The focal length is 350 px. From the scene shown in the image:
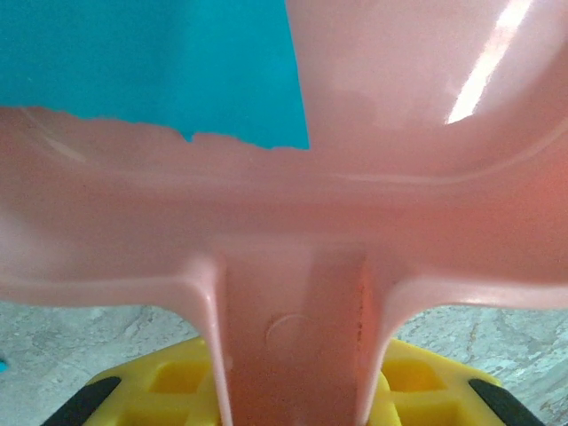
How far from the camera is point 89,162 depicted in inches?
2.89

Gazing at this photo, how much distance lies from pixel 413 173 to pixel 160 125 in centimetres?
5.4

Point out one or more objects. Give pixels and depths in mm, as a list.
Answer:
- turquoise scrap (152, 62): 66 mm

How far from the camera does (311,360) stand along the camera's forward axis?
0.060 metres

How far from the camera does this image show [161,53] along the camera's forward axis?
6.5cm

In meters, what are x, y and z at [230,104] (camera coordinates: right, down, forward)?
(-0.012, -0.022, 0.070)

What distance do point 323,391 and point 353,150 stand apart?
48 mm

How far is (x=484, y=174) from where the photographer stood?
0.243 feet

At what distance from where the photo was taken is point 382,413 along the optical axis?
58mm

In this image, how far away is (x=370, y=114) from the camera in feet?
0.235

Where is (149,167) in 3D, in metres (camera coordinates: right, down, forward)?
(-0.030, -0.010, 0.075)

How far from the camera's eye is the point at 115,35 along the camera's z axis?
0.063 meters

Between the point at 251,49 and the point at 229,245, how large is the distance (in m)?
0.037

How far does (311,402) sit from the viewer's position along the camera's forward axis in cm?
6.4
